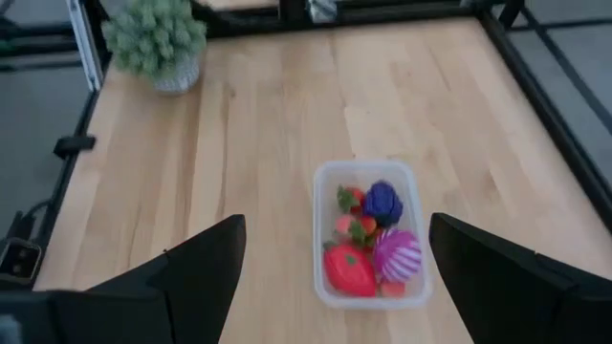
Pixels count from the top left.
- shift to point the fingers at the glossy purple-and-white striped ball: Right: 8.1 cm and down: 13.2 cm
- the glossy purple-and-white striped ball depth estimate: 31.3 cm
